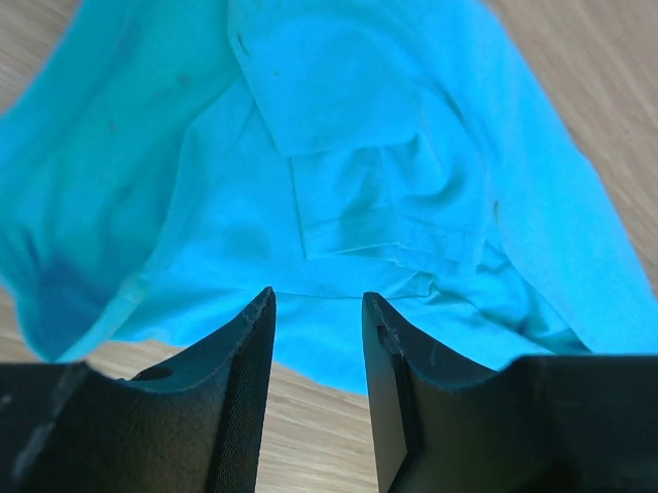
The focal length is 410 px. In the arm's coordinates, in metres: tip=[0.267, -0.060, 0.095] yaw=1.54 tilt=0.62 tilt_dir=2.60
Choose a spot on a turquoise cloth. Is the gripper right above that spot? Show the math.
Turquoise cloth: at (204, 153)
Where the gripper would land: (273, 233)
Gap right in the picture: about -0.032 m
Gap up in the picture: about 0.044 m
Picture right, in the arm's axes = (cos(yaw), sin(yaw)) = (cos(1.54), sin(1.54)) = (0.031, 1.000)
Picture up, in the arm's axes = (-sin(yaw), cos(yaw)) = (-1.000, 0.031)
Move = gap right * picture right + gap up * picture up = -0.032 * (0.031, 1.000) + 0.044 * (-1.000, 0.031) = (-0.045, -0.031) m
Target = tip + move = (0.267, -0.060) + (-0.045, -0.031) = (0.222, -0.091) m
Length of the move = sqrt((-0.045)^2 + (-0.031)^2) = 0.055 m
Lined up (within 0.02 m)? 0.055 >= 0.02, so no
